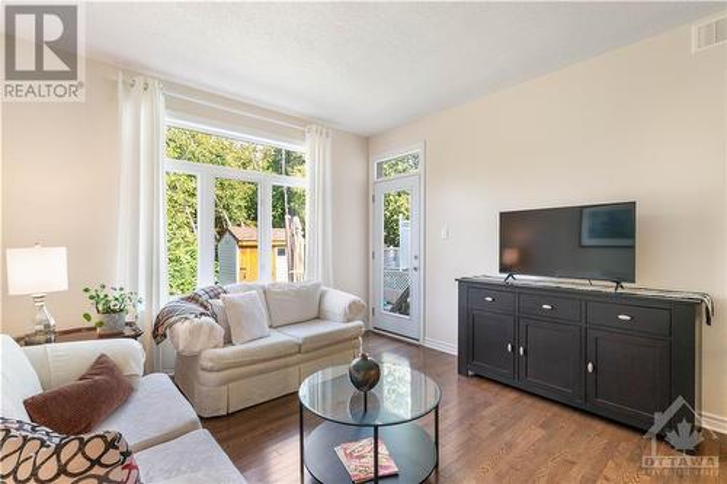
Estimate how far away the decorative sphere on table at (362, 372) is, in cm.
185.0
